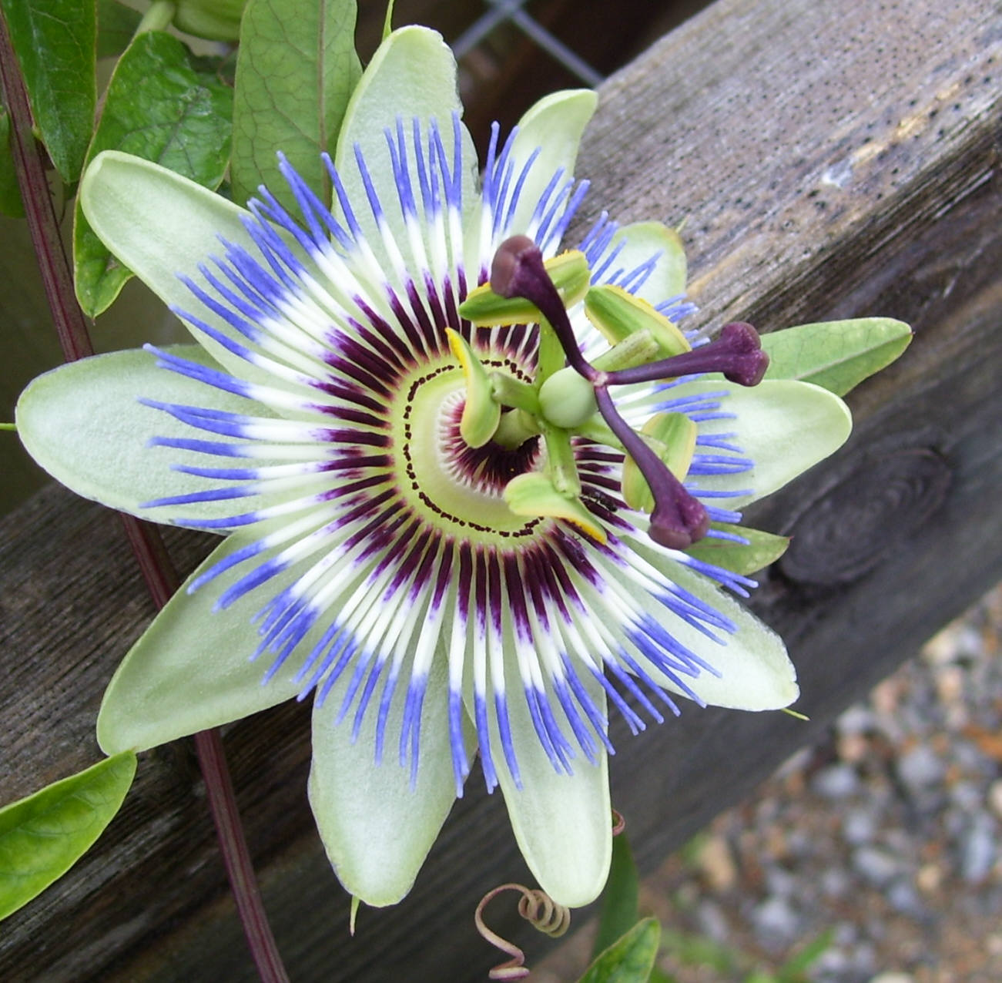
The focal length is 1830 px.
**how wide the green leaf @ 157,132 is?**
1.4cm

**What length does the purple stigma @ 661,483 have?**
Around 1.7cm, longest side.

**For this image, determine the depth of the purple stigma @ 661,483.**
It's about 17.2cm away.

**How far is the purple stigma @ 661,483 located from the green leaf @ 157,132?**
Roughly 6.8cm.

